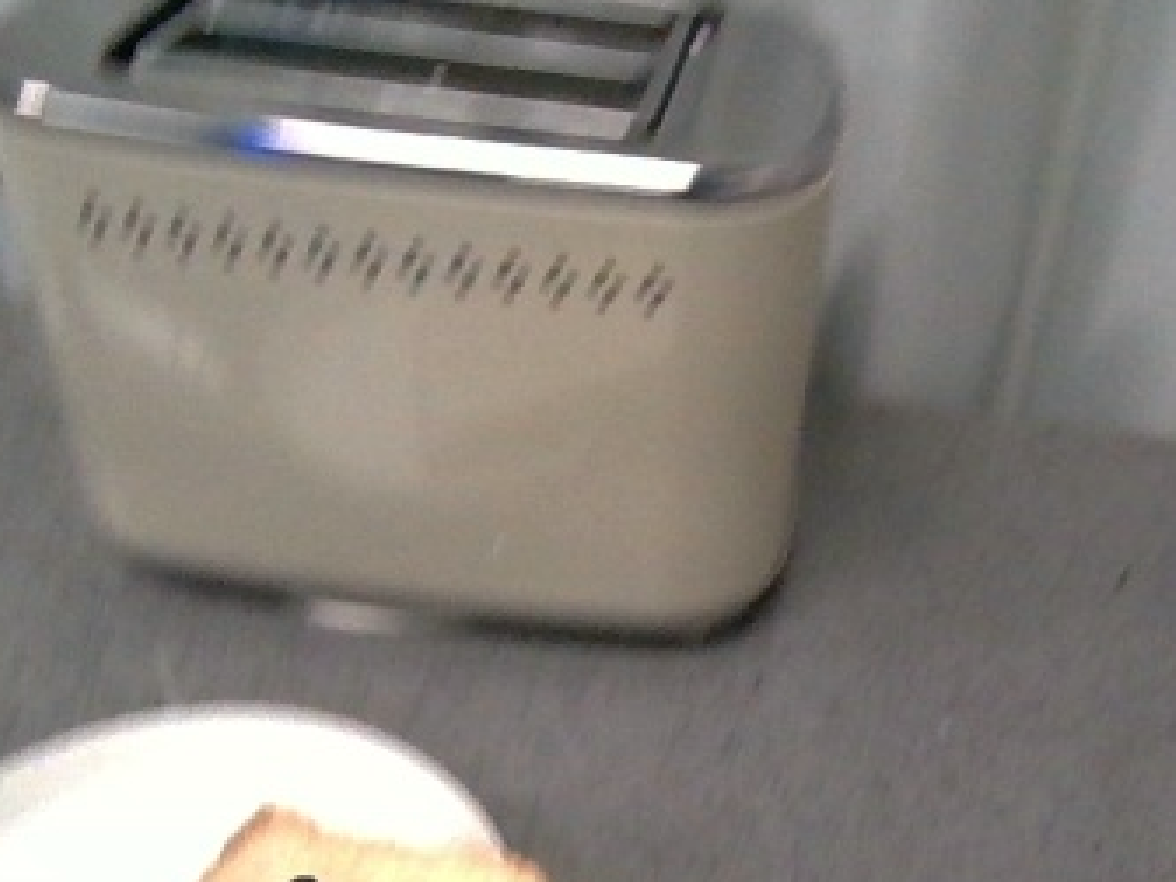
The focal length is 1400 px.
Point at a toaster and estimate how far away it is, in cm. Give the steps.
Position in the image: (421, 246)
Edge pixels: (13, 227), (815, 324)
Span in pixels = sqrt((815 - 13)**2 + (324 - 227)**2) = 808 px
Real span ~ 23.7 cm
Distance = focal length * real span / span in pixels = 1400 * 23.7 / 808 = 41.1 cm
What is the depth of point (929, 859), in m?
0.436
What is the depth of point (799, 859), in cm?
43.2
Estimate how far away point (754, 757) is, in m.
0.463
